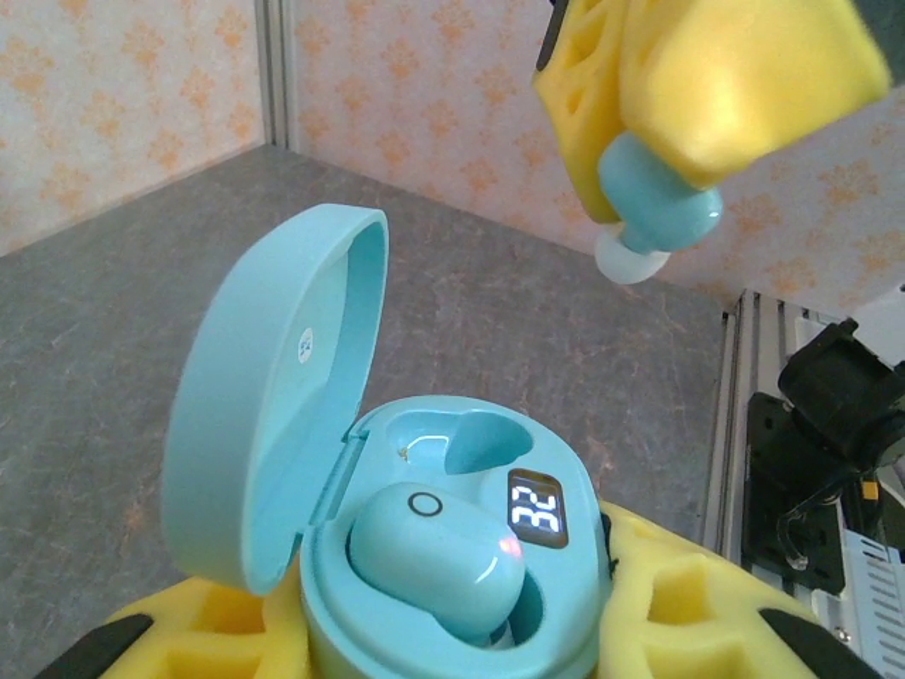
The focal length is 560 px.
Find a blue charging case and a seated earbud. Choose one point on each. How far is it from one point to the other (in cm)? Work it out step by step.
Blue charging case: pixel (275, 463), depth ≈ 7.7 cm
Seated earbud: pixel (426, 545), depth ≈ 6.0 cm
Gap in the image plane ≈ 2.2 cm
Depth gap = 7.7 - 6.0 = 1.7 cm
Distance = √(gap in the image plane² + depth gap²) = √(2.2² + 1.7²) = 2.8 cm
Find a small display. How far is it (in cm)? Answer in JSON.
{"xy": [535, 494], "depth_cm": 8.1}
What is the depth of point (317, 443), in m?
0.088
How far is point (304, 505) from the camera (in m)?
0.075
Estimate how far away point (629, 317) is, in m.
0.636
